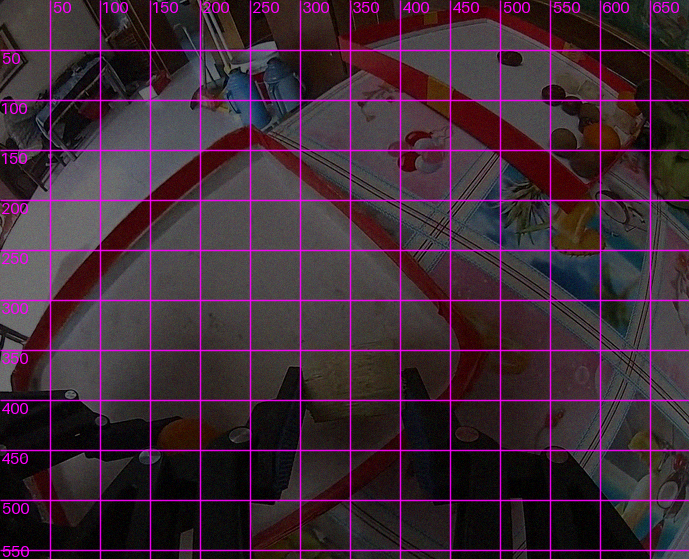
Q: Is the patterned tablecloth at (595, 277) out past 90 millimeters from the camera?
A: Yes
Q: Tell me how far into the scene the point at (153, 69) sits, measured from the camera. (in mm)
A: Looks like 2380 millimeters.
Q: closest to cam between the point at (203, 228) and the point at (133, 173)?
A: Should be the point at (203, 228).
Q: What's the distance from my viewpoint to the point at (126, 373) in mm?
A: I'd estimate 158 millimeters.
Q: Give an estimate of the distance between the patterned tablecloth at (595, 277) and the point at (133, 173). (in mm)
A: About 2219 millimeters, straight-line.
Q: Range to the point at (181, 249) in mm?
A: It's roughly 188 millimeters from the lens.
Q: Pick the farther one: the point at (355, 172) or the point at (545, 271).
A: The point at (355, 172), by depth.
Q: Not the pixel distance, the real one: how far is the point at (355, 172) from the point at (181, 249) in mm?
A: Around 128 millimeters.
